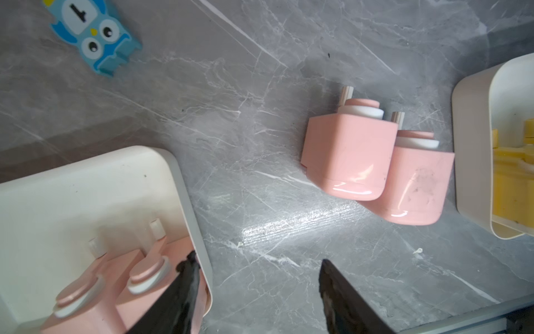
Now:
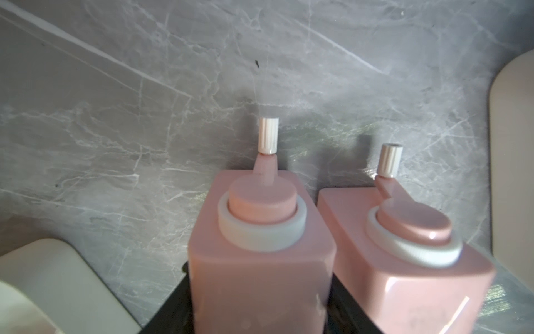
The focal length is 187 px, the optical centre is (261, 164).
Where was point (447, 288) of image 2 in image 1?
[434, 158]
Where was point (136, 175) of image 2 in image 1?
[239, 112]
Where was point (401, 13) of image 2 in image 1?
[407, 43]
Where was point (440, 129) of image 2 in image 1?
[425, 113]
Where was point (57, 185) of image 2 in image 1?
[183, 110]
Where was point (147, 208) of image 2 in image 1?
[238, 137]
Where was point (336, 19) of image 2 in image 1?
[374, 40]
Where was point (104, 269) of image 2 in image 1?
[192, 183]
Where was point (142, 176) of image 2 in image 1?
[243, 113]
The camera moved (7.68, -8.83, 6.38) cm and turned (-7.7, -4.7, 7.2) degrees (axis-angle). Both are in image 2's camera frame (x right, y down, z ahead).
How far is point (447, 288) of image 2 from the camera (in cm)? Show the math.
In image 1: (434, 158)
Lens distortion: small, but non-square pixels can throw off triangulation
Depth by eye: about 7.4 cm
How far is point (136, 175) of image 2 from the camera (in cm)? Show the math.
In image 1: (239, 112)
Lens distortion: small
With the camera's turn undone = (239, 112) rotated by (7.7, 4.7, -7.2) degrees = (246, 87)
Shift in x = 246 - 136 = 110 px
Pixels from centre = 246 - 261 = -15 px
Depth = (focal length * move right - pixels from centre * move ahead) / shift = (187 * 7.68 - (-15) * 6.38) / 110 = (1436.16 - (-95.7)) / 110 = 1531.86 / 110 = 13.9 cm
